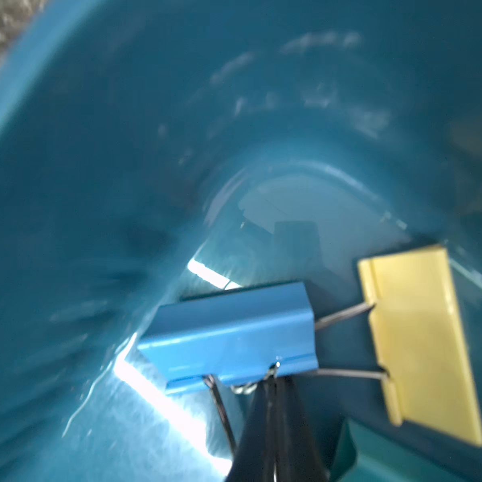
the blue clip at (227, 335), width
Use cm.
Around 2.9cm, I'd say.

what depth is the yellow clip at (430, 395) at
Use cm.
Approximately 8.3cm.

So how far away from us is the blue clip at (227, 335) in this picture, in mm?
Depth: 81mm.

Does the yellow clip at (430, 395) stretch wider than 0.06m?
no

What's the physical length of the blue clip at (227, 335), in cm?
5.2cm, roughly.

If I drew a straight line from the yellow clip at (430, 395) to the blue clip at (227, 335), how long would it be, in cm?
Roughly 6.5cm.

